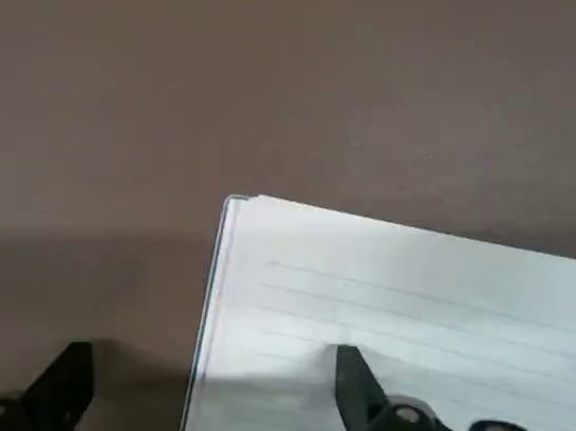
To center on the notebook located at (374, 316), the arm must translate right.
